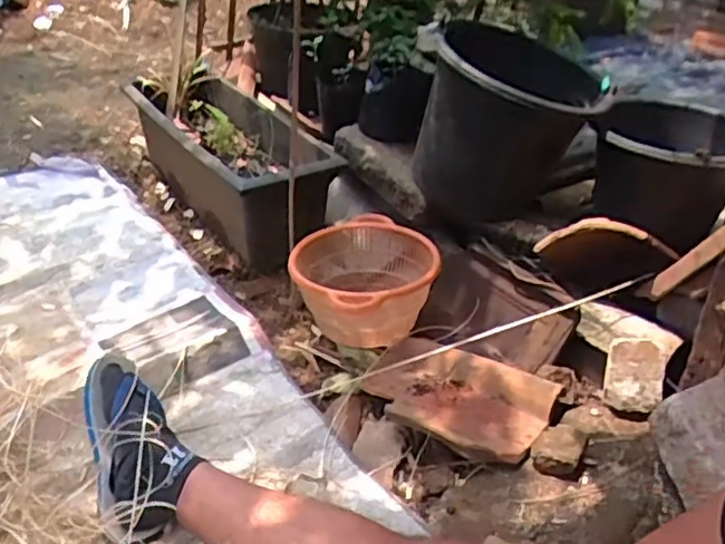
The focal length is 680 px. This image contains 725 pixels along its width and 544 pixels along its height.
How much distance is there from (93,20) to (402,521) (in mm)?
2332

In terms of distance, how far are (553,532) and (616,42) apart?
1.752 m

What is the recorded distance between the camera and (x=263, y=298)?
1260 mm

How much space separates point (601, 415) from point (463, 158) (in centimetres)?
46.8

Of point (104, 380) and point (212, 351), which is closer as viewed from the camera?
point (104, 380)

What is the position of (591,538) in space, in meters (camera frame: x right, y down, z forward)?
(0.261, 0.304, 0.779)

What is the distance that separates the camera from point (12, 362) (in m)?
1.093

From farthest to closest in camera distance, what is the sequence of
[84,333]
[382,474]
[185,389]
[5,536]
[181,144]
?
[181,144], [84,333], [185,389], [382,474], [5,536]

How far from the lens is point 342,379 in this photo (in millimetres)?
1069

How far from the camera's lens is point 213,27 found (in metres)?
2.447

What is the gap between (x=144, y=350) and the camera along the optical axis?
1.130 m

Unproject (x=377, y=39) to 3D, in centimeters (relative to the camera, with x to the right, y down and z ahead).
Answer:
(3.6, -55.6, 163.5)

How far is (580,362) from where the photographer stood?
1.052m

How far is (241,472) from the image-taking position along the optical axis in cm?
94.2

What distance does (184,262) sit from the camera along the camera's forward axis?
51.19 inches

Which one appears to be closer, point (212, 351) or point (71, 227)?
point (212, 351)

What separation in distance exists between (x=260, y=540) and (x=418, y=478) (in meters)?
0.264

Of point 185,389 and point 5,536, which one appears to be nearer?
point 5,536

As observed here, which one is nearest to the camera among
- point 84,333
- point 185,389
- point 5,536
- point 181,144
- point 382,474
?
point 5,536

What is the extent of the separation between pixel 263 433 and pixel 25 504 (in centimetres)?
31.7

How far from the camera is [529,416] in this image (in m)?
0.967

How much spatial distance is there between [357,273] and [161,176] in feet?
1.883

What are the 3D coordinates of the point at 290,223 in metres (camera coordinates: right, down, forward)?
(-0.129, -0.087, 1.225)
